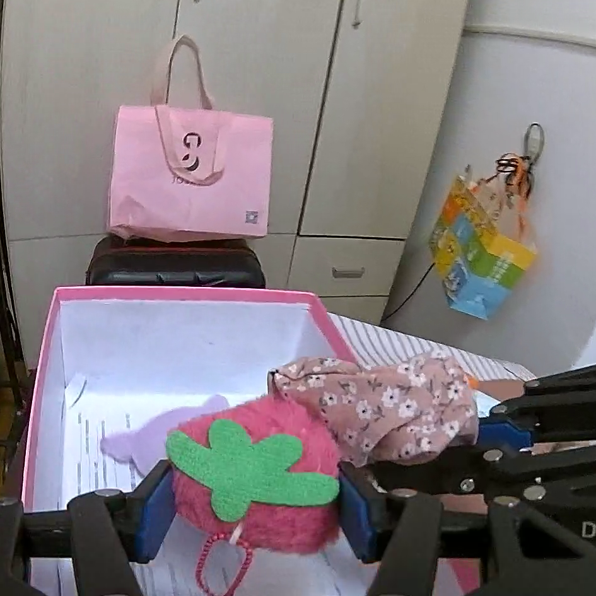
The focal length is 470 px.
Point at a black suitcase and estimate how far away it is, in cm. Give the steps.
Pixel: (219, 263)
Opposite edges: (90, 259), (259, 263)
Size in the image = sqrt((259 - 90)^2 + (263 - 259)^2) = 169 px
Real size: about 34.1 cm
Distance from the camera = focal length * real size / size in the image = 470 * 34.1 / 169 = 94.8 cm
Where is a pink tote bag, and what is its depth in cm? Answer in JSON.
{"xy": [191, 173], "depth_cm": 84.8}
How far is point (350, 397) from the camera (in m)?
0.154
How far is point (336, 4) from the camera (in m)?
0.785
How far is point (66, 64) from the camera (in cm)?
73.0
